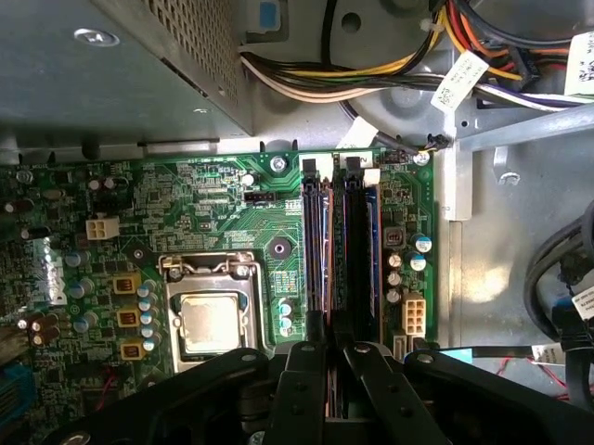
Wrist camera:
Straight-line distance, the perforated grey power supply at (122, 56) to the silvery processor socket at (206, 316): 14.9 cm.
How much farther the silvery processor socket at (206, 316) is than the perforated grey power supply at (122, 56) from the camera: 12.6 cm.
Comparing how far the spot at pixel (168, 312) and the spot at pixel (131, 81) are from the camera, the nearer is the spot at pixel (131, 81).
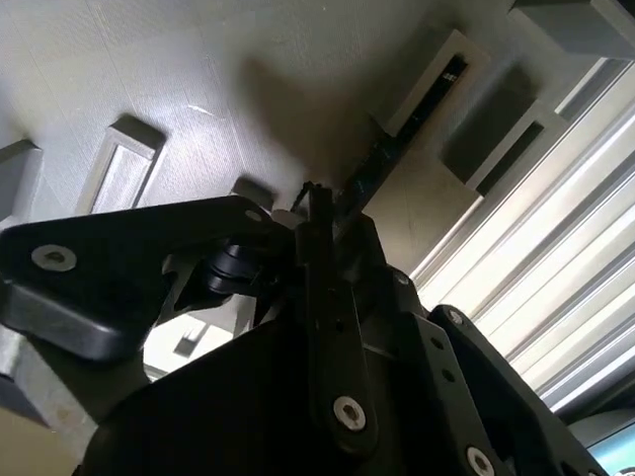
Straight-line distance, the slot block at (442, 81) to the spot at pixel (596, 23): 4.1 cm.
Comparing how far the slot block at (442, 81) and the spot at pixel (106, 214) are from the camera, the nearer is the spot at pixel (106, 214).
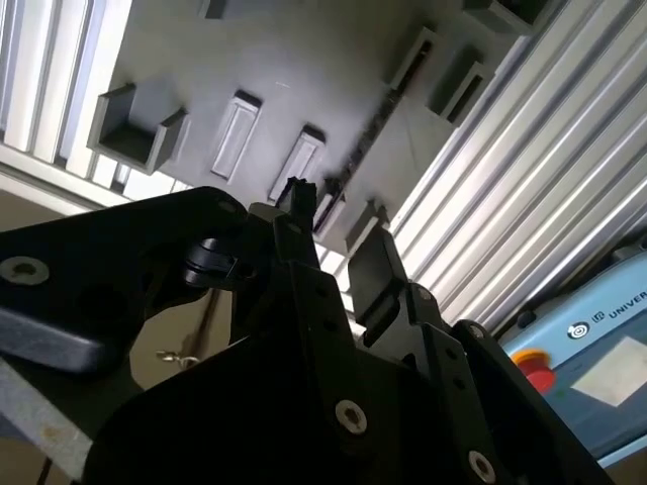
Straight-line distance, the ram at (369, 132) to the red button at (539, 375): 23.1 cm.
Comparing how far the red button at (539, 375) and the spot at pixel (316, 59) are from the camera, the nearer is the spot at pixel (316, 59).
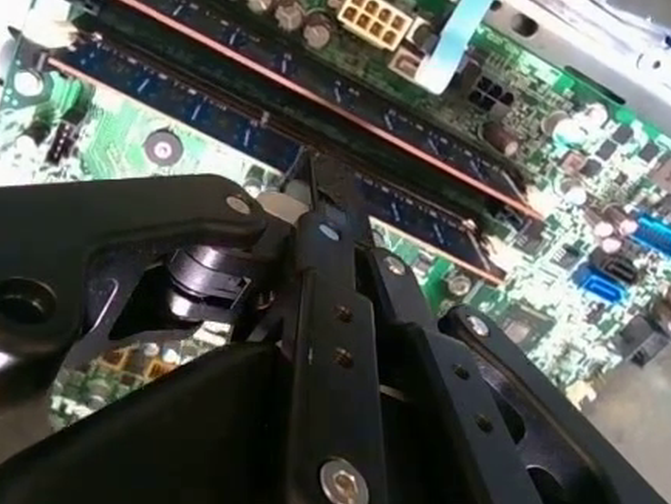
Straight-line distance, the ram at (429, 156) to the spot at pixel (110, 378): 15.5 cm.
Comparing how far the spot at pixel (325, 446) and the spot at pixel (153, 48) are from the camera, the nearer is the spot at pixel (325, 446).
